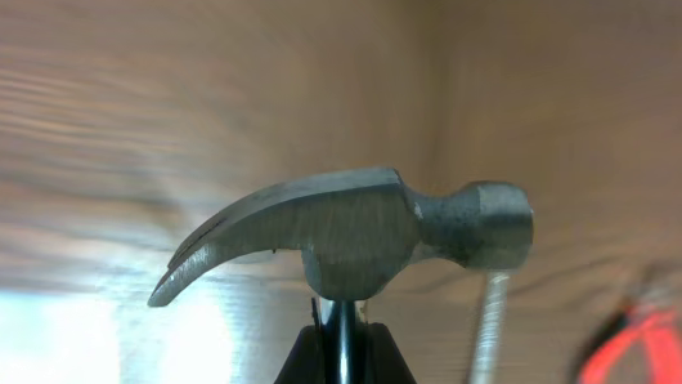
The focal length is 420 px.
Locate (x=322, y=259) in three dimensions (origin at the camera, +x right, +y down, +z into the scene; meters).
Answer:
(-0.003, 0.012, 0.073)

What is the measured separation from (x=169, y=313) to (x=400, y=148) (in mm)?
183

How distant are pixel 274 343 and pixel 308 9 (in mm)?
212

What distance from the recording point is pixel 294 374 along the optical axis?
0.230 ft

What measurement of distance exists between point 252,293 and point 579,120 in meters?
0.243

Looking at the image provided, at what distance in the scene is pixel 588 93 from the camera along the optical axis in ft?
0.897

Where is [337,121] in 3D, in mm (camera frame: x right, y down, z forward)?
(-2, -43, 259)

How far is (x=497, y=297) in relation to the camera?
290mm

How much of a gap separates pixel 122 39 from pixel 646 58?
32.6 centimetres

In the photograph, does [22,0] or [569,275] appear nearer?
[22,0]

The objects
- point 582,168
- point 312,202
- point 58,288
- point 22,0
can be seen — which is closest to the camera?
point 312,202

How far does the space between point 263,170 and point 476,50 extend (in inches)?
5.97

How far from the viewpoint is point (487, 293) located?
288 millimetres

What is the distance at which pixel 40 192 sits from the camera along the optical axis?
0.809 feet

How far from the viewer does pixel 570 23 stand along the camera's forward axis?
265 millimetres

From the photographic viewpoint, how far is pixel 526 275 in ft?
0.951

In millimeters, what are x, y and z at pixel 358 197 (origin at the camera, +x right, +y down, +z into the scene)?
(3, 1, 68)

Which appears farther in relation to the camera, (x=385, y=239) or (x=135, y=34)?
(x=135, y=34)

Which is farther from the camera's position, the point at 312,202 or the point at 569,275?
the point at 569,275

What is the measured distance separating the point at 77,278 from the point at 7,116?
0.103 meters

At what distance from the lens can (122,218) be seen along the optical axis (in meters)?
0.254

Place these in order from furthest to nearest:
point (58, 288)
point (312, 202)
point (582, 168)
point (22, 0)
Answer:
point (582, 168), point (58, 288), point (22, 0), point (312, 202)

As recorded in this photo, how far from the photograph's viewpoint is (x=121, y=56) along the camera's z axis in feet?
0.787
